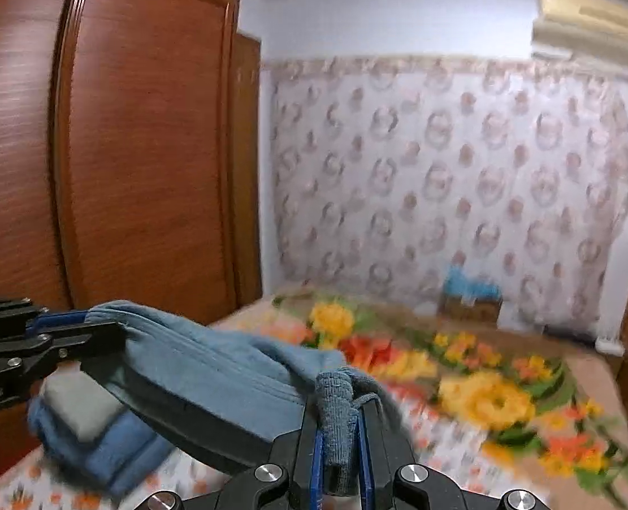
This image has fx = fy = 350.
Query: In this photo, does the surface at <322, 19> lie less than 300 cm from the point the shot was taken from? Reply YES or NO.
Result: YES
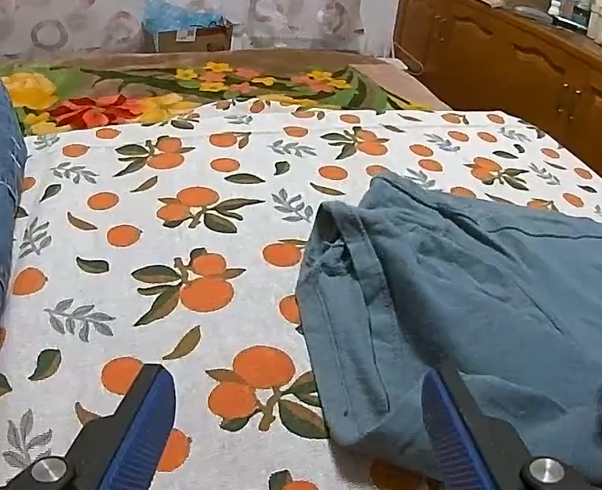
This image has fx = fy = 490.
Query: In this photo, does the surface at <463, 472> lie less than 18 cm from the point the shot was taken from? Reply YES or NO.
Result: YES
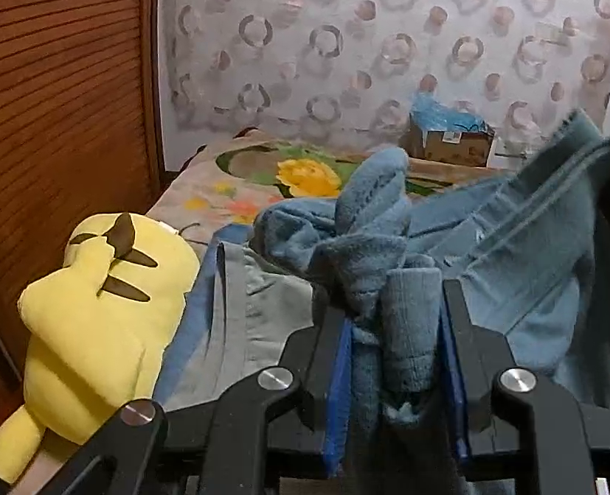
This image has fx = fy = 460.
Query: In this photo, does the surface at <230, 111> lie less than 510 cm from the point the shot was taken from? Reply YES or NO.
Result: YES
